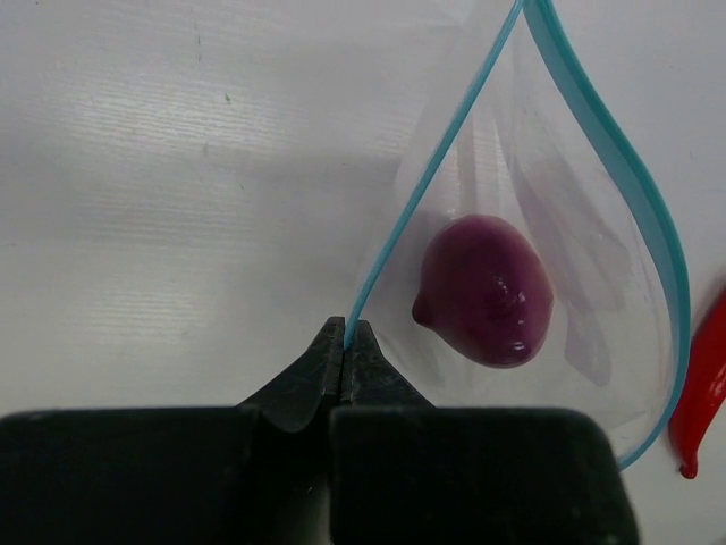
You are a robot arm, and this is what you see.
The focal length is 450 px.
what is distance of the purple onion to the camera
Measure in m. 0.192 m
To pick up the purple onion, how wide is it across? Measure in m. 0.067 m
